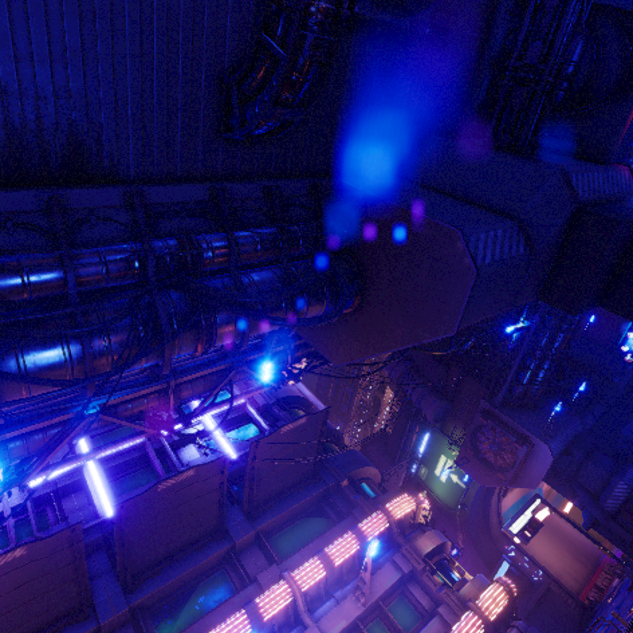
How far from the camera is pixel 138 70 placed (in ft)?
26.5

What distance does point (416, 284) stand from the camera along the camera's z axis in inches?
439

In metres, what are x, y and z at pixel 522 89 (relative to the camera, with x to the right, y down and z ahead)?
(5.98, -6.65, 12.11)

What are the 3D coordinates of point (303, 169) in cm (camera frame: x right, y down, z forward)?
(-37, -420, 1186)

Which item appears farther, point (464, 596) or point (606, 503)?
point (606, 503)

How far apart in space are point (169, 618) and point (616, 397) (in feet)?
135

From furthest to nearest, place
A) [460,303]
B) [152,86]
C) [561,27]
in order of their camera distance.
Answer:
[561,27] > [460,303] > [152,86]

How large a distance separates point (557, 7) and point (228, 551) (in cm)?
2138

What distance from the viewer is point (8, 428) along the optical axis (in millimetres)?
11828

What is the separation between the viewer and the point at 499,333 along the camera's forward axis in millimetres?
49750

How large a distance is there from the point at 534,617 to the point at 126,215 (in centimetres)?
5027

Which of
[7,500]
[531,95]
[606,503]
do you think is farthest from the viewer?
[606,503]

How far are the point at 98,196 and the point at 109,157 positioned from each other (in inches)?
34.0

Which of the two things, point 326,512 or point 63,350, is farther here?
point 326,512

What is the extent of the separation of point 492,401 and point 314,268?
29.0 metres

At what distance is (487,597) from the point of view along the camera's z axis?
56.7 ft

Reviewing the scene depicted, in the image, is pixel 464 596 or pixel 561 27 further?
pixel 464 596

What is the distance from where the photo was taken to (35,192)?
7.75 metres

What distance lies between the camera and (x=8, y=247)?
801 cm

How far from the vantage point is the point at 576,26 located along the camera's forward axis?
13276mm

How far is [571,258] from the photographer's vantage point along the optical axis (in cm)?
1231

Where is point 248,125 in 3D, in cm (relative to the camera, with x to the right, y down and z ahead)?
(-142, -400, 863)

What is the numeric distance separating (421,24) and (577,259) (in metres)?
7.67
